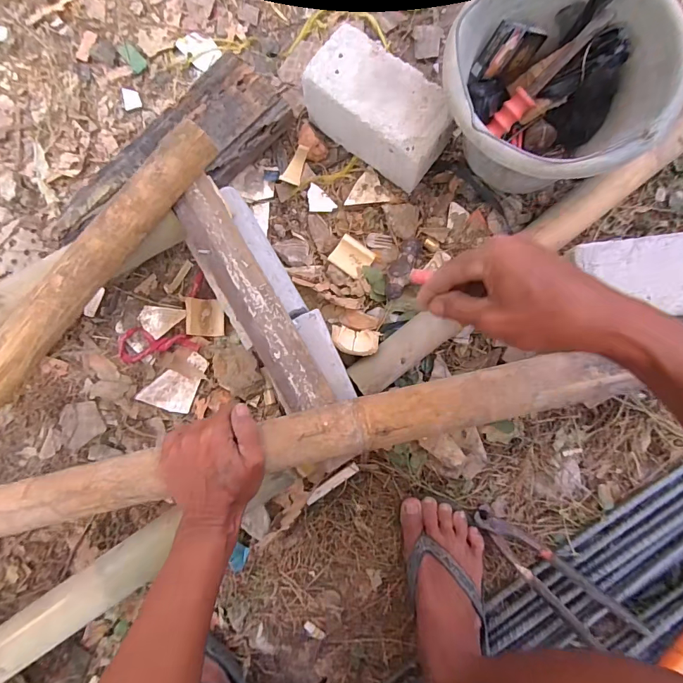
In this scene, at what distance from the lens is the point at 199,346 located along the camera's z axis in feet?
1.98

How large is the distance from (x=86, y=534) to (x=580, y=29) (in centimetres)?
95.9

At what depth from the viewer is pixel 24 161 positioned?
0.64 m

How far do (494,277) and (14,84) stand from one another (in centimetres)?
83.5

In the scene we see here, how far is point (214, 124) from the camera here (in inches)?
22.22

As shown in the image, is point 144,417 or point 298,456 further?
point 144,417

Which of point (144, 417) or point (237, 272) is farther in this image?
point (144, 417)

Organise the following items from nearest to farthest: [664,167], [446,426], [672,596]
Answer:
[446,426]
[672,596]
[664,167]

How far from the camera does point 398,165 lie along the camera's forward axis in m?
0.55

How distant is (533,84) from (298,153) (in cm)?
33.6

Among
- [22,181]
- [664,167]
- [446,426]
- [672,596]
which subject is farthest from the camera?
[22,181]

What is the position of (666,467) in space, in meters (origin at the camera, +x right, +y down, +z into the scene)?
(0.443, 0.171, 0.542)

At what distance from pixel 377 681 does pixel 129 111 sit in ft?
3.05

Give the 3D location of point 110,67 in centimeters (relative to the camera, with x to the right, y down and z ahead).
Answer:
(-37.6, -44.5, 64.6)

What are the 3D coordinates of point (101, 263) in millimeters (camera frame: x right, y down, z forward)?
(-275, -89, 455)

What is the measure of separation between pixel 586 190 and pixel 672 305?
0.606 ft

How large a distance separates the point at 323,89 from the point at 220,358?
0.40 metres

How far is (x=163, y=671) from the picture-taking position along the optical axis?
0.961ft

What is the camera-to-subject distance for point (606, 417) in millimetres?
578

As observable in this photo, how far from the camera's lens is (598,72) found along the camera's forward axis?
478mm

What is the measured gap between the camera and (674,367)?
0.24 metres

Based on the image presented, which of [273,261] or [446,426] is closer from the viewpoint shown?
[446,426]

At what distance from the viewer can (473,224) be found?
596 mm
